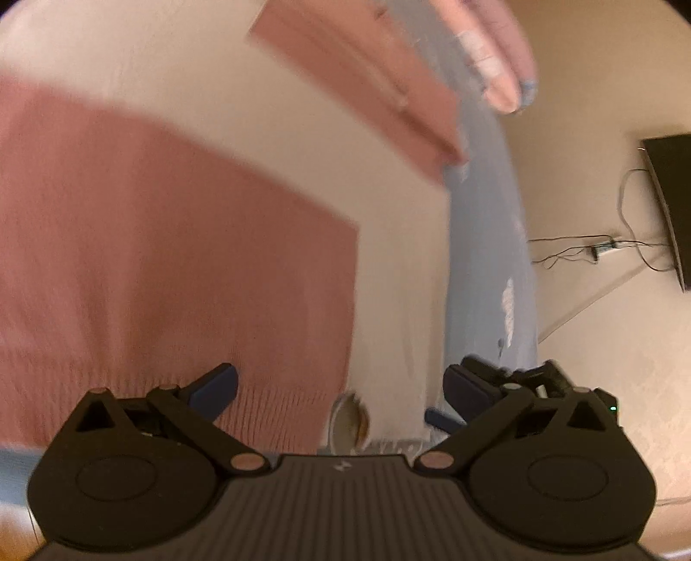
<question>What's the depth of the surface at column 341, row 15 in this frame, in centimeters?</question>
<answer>I'd estimate 21.8 centimeters.</answer>
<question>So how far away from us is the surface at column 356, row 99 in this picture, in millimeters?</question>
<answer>Close to 237 millimeters.</answer>
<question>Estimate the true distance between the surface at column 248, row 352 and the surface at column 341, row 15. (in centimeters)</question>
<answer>About 29.9 centimeters.</answer>
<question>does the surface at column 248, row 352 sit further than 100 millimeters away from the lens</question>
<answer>yes</answer>
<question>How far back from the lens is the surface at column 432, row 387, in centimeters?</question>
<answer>Approximately 26.6 centimeters.</answer>
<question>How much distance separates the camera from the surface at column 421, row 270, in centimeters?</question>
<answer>About 27.4 centimeters.</answer>
